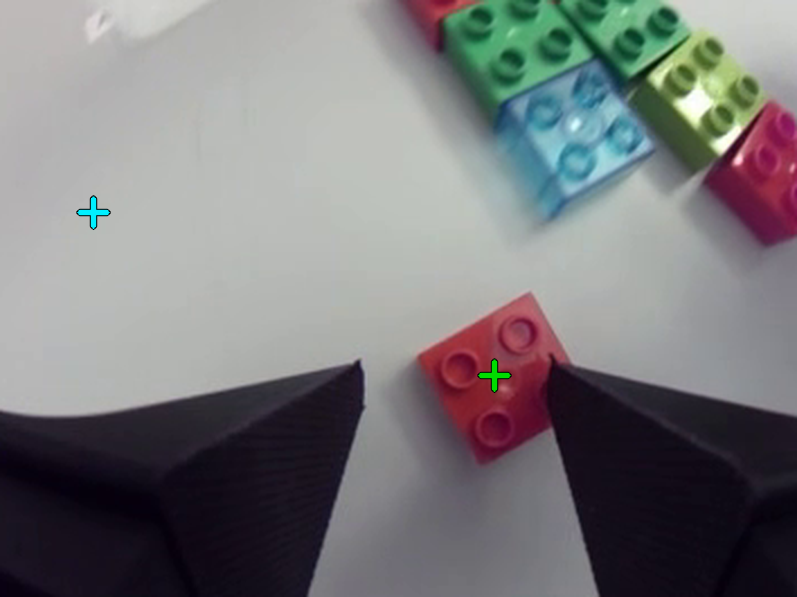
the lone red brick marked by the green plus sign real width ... 32 mm
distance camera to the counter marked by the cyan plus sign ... 143 mm
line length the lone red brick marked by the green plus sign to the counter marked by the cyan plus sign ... 142 mm
